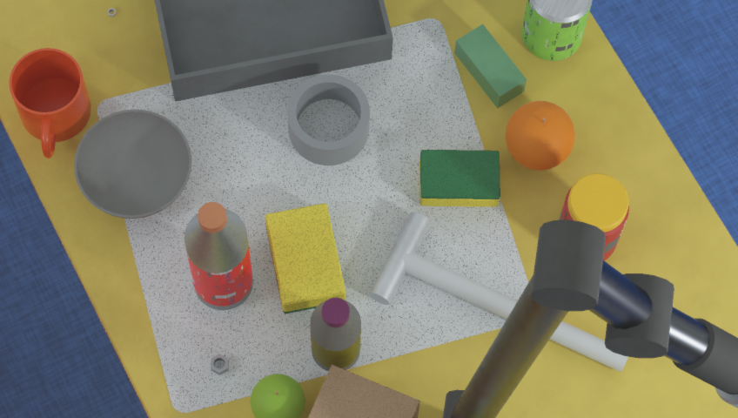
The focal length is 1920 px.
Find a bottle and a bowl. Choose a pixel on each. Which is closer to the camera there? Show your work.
Bottle: pixel (218, 257), depth: about 204.8 cm
Bowl: pixel (132, 164), depth: about 225.6 cm
Compare the depths: 204.8 < 225.6
Answer: bottle
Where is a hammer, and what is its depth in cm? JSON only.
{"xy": [470, 291], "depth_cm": 218.3}
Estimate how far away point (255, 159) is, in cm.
226.5
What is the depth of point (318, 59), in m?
2.271
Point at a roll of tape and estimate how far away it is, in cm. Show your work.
Position in the image: (334, 91)
Edge pixels: (328, 74), (328, 165)
Size in the image = 165 - 74 = 91 px
Real size: about 10.6 cm
Distance from the camera = focal length * real size / size in the image = 1920 * 10.6 / 91 = 223.6 cm
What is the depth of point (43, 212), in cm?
307.6
